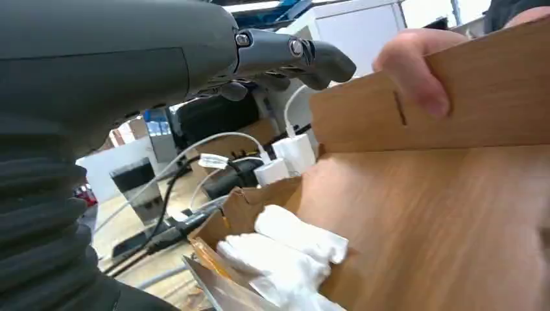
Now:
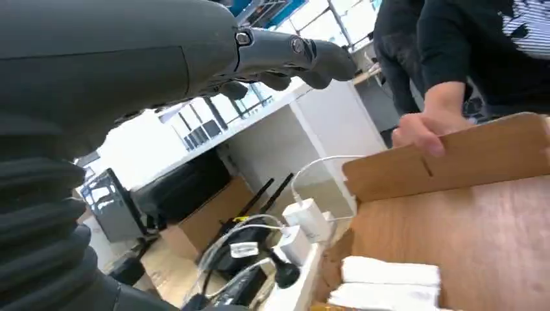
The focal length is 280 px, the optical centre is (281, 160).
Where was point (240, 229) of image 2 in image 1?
[242, 160]
